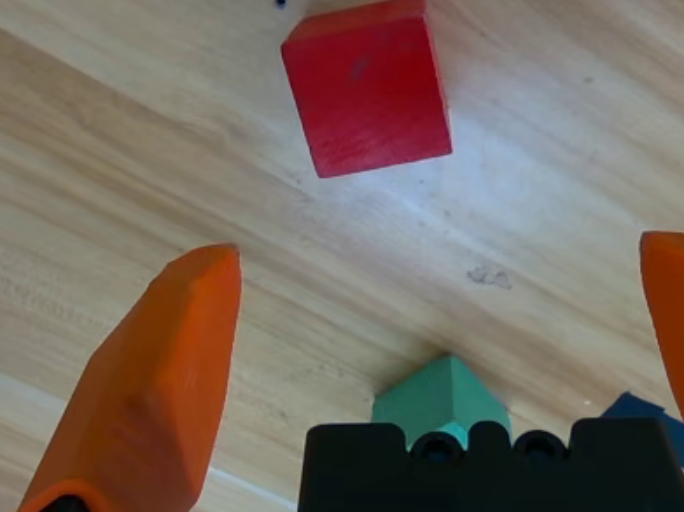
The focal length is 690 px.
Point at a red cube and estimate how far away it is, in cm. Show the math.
Pixel: (366, 84)
Edges: (294, 102), (440, 73)
Apparent size = √((440 − 294)² + (102 − 73)²) = 149 px
True size ≈ 4.0 cm
Depth = focal length × true size ÷ apparent size = 690 × 4.0 ÷ 149 = 18.5 cm
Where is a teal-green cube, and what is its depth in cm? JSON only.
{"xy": [441, 404], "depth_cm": 24.9}
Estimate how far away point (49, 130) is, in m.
0.24
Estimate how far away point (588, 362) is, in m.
0.27
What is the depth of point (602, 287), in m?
0.26
